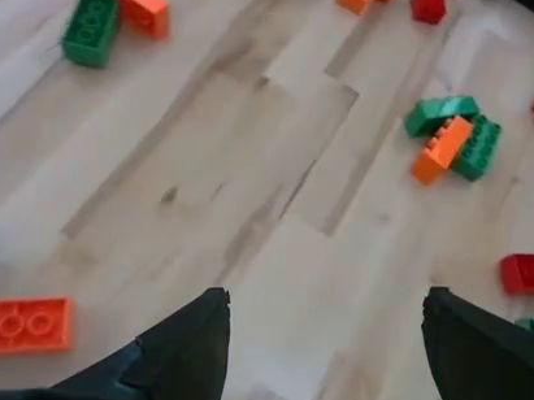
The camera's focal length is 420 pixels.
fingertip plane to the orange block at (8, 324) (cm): 12.5
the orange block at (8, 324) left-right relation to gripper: left
